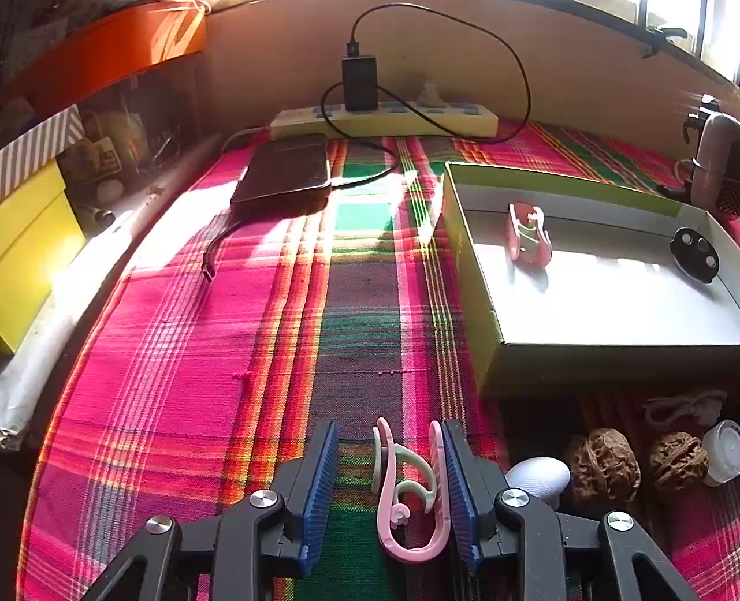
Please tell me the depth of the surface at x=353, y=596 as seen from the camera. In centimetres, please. approximately 8.3 cm
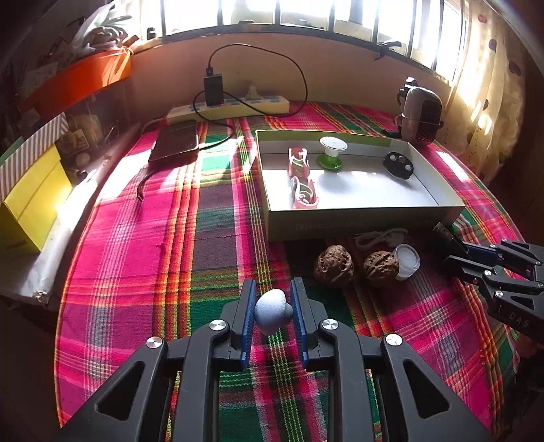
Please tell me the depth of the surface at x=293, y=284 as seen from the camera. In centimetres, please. approximately 11.1 cm
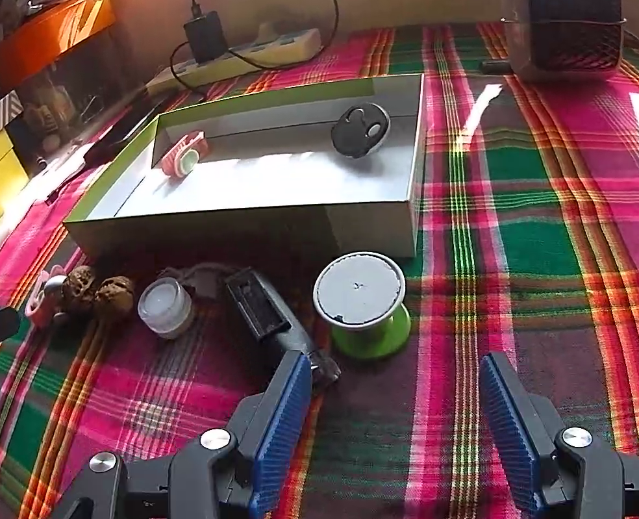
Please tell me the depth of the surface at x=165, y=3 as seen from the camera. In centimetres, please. approximately 53.6 cm
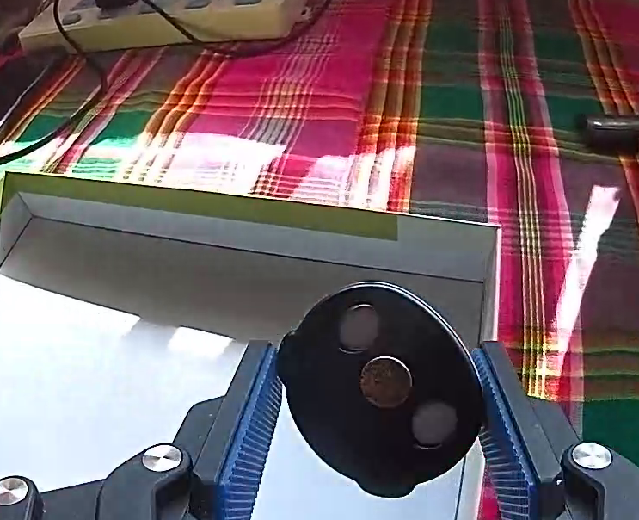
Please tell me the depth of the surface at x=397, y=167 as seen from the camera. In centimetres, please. approximately 25.3 cm
